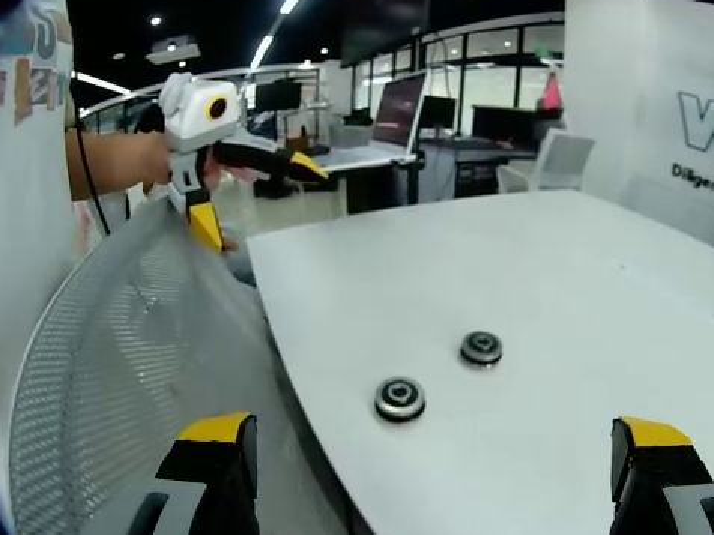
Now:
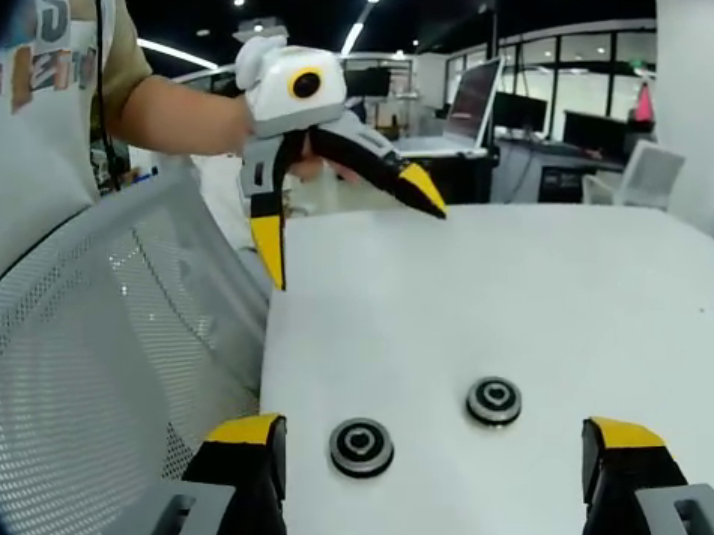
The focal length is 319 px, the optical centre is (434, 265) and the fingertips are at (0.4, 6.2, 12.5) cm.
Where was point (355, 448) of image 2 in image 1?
[397, 397]
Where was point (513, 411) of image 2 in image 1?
[497, 352]
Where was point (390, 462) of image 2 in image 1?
[423, 407]
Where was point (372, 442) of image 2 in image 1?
[409, 392]
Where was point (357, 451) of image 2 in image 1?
[398, 400]
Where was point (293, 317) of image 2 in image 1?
[288, 310]
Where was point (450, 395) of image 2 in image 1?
[446, 350]
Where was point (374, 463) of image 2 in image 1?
[412, 409]
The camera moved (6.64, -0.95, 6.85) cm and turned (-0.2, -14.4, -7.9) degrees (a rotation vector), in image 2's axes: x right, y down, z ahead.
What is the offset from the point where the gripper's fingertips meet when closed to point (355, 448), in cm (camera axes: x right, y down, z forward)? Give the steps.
Match in image 1: (397, 397)
Lens distortion: too large to triangulate
Depth ≈ 17.3 cm
Right of the camera ≈ -5.0 cm
Down from the camera ≈ 11.5 cm
From the fingertips = (right, down, depth) − fingertips = (-5.0, 11.5, 17.3) − (0.4, 6.2, 12.5) = (-5.4, 5.3, 4.8) cm
Between the fingers? no
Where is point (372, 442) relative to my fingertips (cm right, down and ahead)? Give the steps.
Match in image 1: (409, 392)
Lens distortion: significant, but it mostly cancels in the depth
Without the rotation = (409, 392) rotated by (0.2, 14.4, 7.9) degrees = (472, 392)
Parallax in x = 472 − 372 = 100 px
Pixels from centre = 472 − 434 = 38 px
Depth = (focal length × move right − pixels from centre × move ahead) ÷ parallax = (319 × 6.64 − 38 × 6.85) ÷ 100 = (2118.16 − 260.3) ÷ 100 = 1857.86 ÷ 100 = 18.6 cm
Right of the camera ≈ -4.1 cm
Down from the camera ≈ 11.7 cm
From the fingertips = (right, down, depth) − fingertips = (-4.1, 11.7, 18.6) − (0.4, 6.2, 12.5) = (-4.5, 5.5, 6.1) cm
Between the fingers? no
